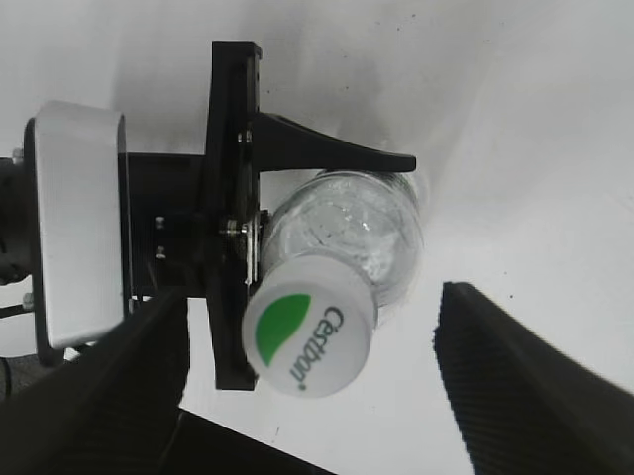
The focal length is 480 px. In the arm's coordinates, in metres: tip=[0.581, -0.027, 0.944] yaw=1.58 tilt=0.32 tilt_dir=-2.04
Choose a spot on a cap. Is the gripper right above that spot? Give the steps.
Cap: pixel (309, 336)
Where the gripper would land: (314, 321)
Offset right in the picture ≈ 0.001 m
Offset up in the picture ≈ 0.001 m
Picture right, in the arm's axes = (cos(yaw), sin(yaw)) = (cos(1.58), sin(1.58)) = (-0.009, 1.000)
Picture up, in the arm's axes = (-sin(yaw), cos(yaw)) = (-1.000, -0.009)
Move = offset right × picture right + offset up × picture up = 0.001 × (-0.009, 1.000) + 0.001 × (-1.000, -0.009) = (-0.001, 0.001) m
Goal = tip + move = (0.581, -0.027) + (-0.001, 0.001) = (0.580, -0.026) m
Distance to move = √((-0.001)² + 0.001²) = 0.001 m
Lined up (within 0.02 m)? 0.001 < 0.02, so yes
